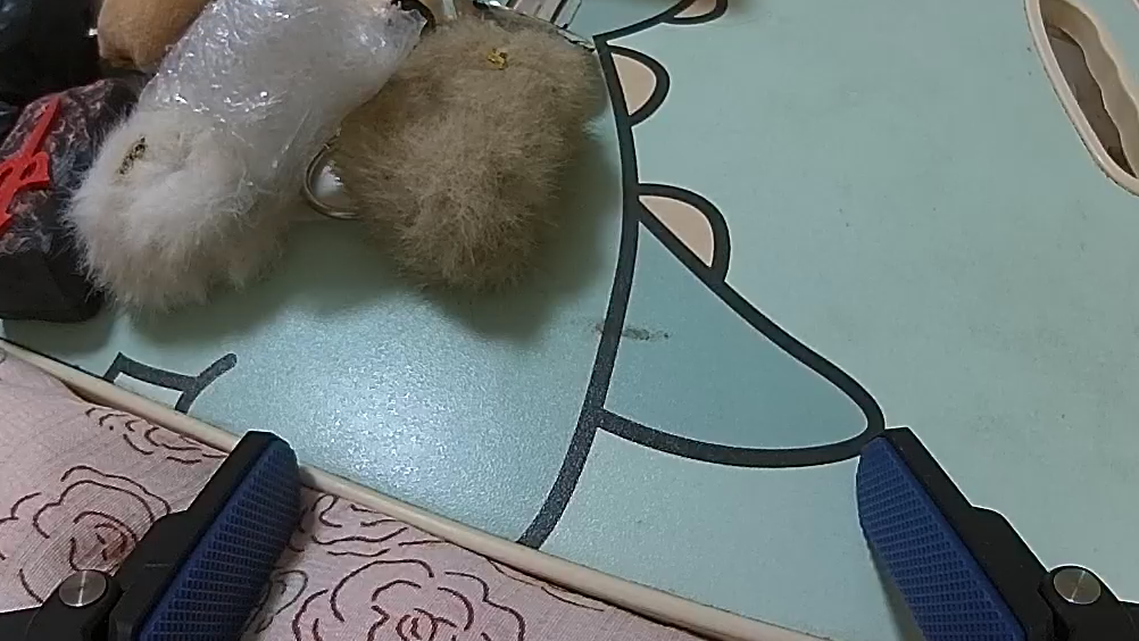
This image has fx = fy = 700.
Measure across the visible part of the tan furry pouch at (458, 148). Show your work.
True size: about 5.3 cm
Edge pixels: (408, 275), (507, 26)
Apparent size = sqrt((507 - 408)^2 + (275 - 26)^2) = 268 px
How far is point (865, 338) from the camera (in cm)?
13.0
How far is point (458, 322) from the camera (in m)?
0.13
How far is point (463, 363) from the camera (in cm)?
12.8
